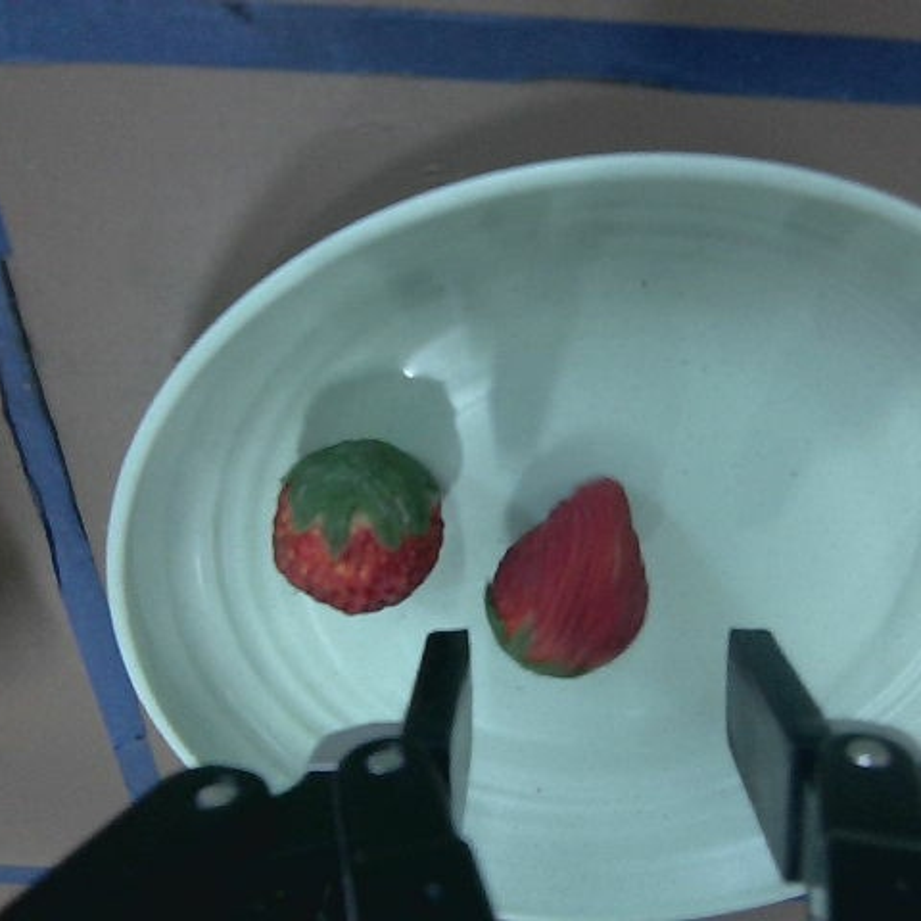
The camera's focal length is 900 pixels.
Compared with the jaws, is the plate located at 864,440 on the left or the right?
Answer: Right.
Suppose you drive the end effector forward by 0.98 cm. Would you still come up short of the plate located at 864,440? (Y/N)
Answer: Y.
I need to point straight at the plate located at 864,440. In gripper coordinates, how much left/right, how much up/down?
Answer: Right by 5.1 cm / up by 3.8 cm.
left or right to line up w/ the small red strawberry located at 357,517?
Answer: Left.
